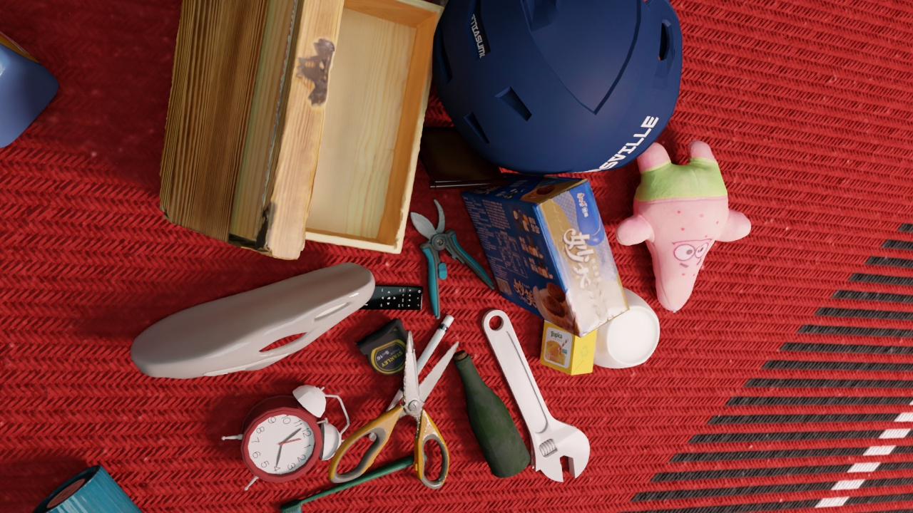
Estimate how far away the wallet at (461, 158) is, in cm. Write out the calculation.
Opposite edges: (424, 167), (498, 167)
Actual size across the line of sight ≈ 8.7 cm
Size in the image = 498 - 424 = 74 px
Focal length ≈ 650 px
Distance = focal length * actual size / size in the image = 650 * 8.7 / 74 = 76.4 cm
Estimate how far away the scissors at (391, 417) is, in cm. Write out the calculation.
Opposite edges: (458, 341), (332, 482)
Actual size across the line of sight ≈ 23.0 cm
Size in the image = sqrt((458 - 332)^2 + (482 - 341)^2) = 189 px
Distance = focal length * actual size / size in the image = 650 * 23.0 / 189 = 79.1 cm
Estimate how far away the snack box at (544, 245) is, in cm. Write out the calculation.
Opposite edges: (519, 174), (578, 336)
Actual size across the line of sight ≈ 19.9 cm
Size in the image = sqrt((578 - 519)^2 + (336 - 174)^2) = 172 px
Distance = focal length * actual size / size in the image = 650 * 19.9 / 172 = 75.2 cm
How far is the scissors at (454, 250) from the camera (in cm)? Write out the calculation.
Opposite edges: (435, 200), (438, 317)
Actual size across the line of sight ≈ 14.8 cm
Size in the image = sqrt((438 - 435)^2 + (317 - 200)^2) = 117 px
Distance = focal length * actual size / size in the image = 650 * 14.8 / 117 = 82.2 cm
